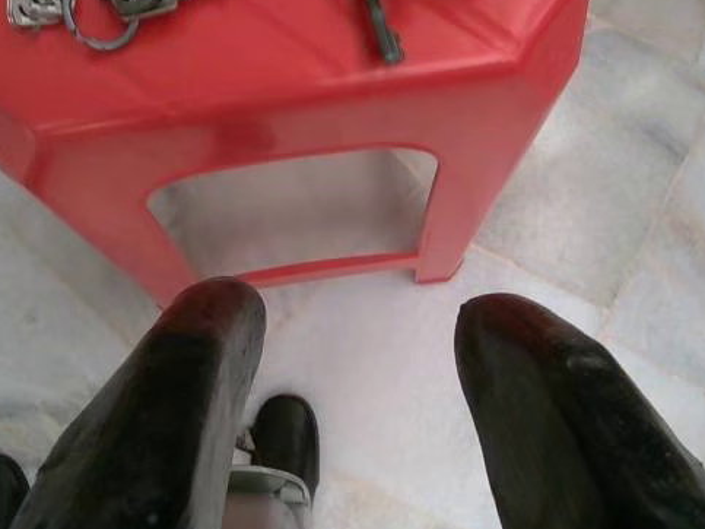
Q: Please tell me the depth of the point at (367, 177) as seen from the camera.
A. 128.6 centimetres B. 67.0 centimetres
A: B
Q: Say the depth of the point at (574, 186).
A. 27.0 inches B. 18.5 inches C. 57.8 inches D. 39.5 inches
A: A
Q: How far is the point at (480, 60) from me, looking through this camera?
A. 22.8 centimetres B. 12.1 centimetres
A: A
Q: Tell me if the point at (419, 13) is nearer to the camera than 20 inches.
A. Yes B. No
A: A
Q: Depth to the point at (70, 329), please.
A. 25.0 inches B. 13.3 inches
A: A
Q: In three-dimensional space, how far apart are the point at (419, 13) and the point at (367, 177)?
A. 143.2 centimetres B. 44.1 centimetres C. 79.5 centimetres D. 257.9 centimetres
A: B
